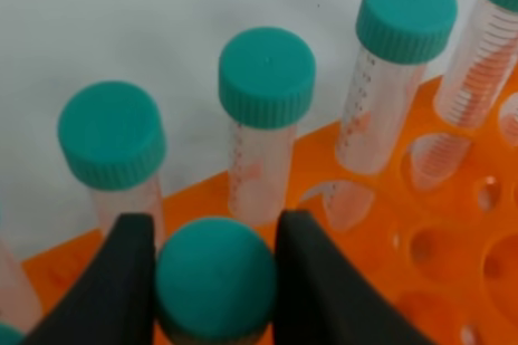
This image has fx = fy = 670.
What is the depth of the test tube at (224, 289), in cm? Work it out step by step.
Physical size ≈ 1.9 cm
Endpoints: (155, 289), (276, 289)
Size in pixels = 276 - 155 = 121 px
Distance = focal length * physical size / size in pixels = 670 * 1.9 / 121 = 10.5 cm
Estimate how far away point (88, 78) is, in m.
0.290
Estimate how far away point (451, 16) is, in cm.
14.9
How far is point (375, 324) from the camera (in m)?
0.080
